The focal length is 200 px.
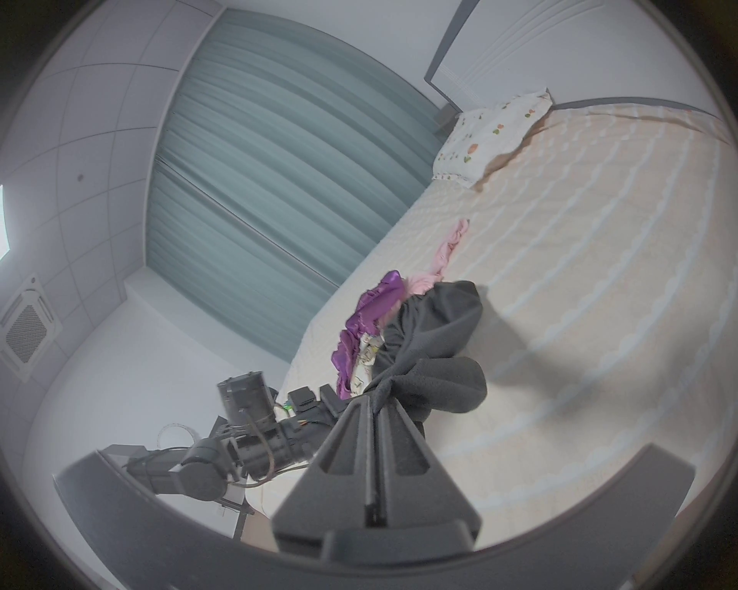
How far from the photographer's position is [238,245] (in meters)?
1.760

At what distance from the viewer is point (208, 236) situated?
67.43 inches

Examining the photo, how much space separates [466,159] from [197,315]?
3266 millimetres

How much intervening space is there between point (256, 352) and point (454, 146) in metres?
3.078

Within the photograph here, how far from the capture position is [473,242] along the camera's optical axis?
0.441m

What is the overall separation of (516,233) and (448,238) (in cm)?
21.1

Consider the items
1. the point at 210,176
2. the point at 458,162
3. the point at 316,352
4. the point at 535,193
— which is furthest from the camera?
the point at 210,176

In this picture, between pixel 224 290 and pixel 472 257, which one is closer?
pixel 472 257

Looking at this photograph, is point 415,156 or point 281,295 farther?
point 281,295

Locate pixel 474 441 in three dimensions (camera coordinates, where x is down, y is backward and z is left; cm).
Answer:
(18.7, -20.1, -13.7)

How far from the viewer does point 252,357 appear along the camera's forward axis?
2471 mm

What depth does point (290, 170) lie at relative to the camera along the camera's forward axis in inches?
53.74

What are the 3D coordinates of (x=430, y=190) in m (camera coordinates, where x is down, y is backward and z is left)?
(-0.589, -1.006, -0.349)

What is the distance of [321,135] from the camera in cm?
121.1

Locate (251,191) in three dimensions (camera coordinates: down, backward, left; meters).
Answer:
(-0.903, -1.460, 1.009)

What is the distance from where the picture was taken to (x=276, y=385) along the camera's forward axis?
2.453 metres

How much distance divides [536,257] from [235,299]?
2702 millimetres

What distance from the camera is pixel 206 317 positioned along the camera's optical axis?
2.323 metres

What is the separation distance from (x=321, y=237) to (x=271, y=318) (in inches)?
49.73

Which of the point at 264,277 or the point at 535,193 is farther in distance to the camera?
the point at 264,277

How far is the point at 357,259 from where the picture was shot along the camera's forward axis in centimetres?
177.4

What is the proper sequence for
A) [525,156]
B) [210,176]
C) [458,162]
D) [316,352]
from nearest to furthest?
[525,156] < [458,162] < [316,352] < [210,176]

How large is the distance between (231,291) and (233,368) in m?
1.030
